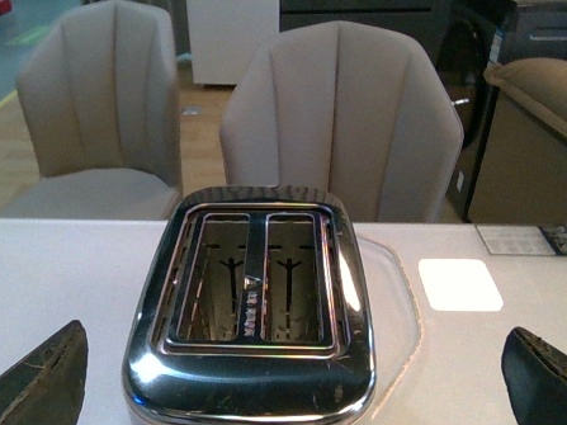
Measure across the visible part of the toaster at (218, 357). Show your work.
True size ≈ 14.8 cm
Opposite edges: (124, 357), (374, 357)
Apparent size = 374 − 124 = 250 px
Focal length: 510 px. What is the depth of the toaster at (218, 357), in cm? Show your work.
Depth = focal length × true size ÷ apparent size = 510 × 14.8 ÷ 250 = 30.2 cm
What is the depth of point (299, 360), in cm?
28.8
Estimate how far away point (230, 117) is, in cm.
101.1
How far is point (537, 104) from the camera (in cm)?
145.8
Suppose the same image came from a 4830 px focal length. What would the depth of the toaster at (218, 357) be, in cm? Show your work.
Depth = focal length × true size ÷ apparent size = 4830 × 14.8 ÷ 250 = 285.9 cm
